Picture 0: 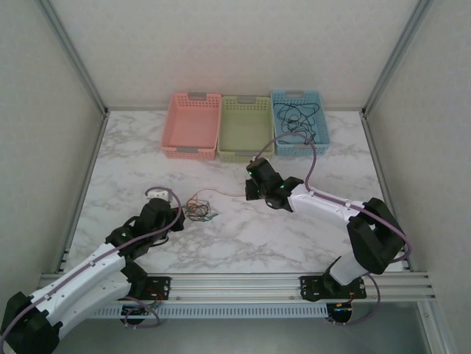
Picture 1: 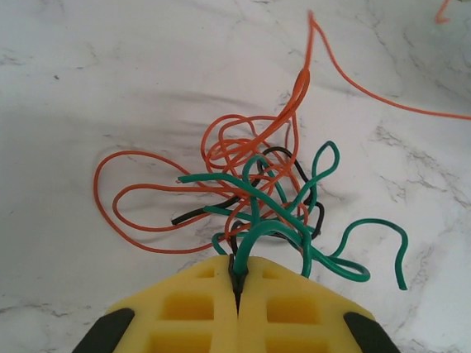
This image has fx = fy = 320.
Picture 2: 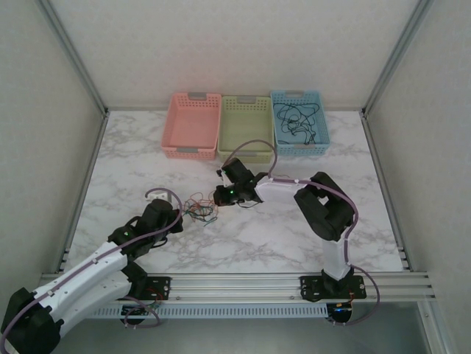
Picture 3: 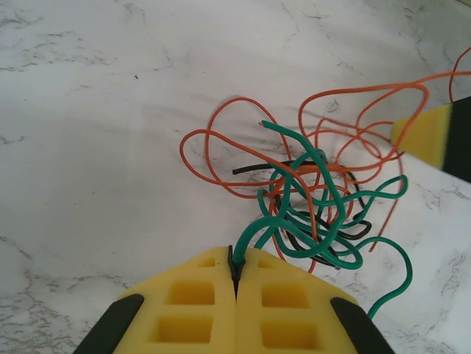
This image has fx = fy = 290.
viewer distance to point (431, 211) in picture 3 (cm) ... 22.5
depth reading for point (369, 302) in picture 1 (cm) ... 21.4
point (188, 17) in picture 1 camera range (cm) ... 19.6
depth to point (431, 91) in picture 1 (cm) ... 28.2
